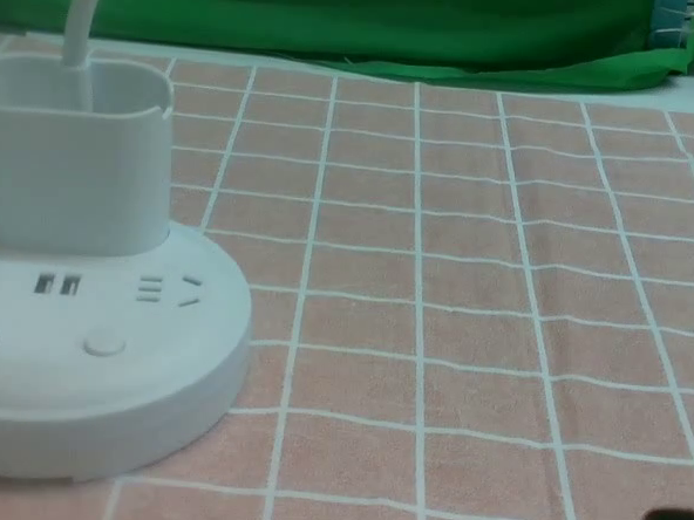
1. please estimate depth for the spot at pixel x=253, y=373
Depth: 38.8 cm.
2. From where this photo was taken, how far away is the spot at pixel x=444, y=26?
Looks like 65.9 cm.
3. How much distance separates the camera from the spot at pixel x=5, y=447?
Estimated at 32.1 cm.
4. Quick one: depth of the spot at pixel x=252, y=264?
The depth is 45.3 cm.
